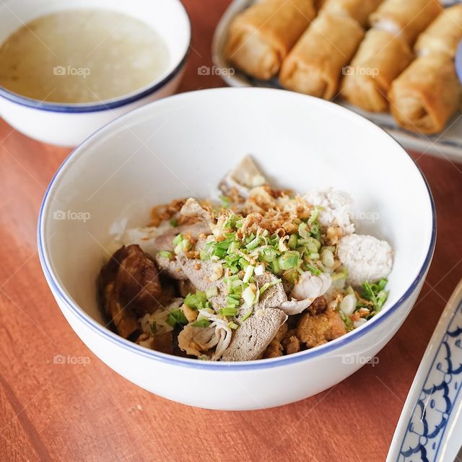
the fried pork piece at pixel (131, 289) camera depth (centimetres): 41
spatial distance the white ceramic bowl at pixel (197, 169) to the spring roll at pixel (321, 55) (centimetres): 11
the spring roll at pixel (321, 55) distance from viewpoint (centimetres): 53
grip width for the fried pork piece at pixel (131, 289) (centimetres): 4
